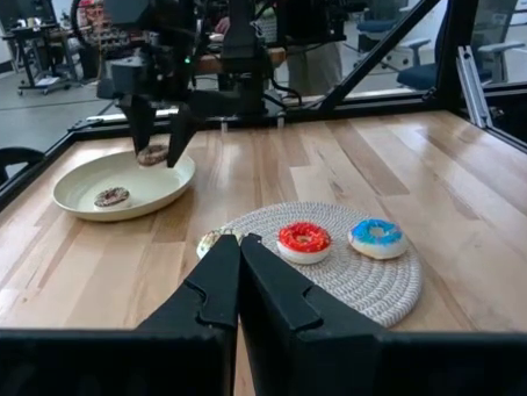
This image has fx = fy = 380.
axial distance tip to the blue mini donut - 220 millimeters
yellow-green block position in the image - yellow-green block not visible
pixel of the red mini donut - (305, 239)
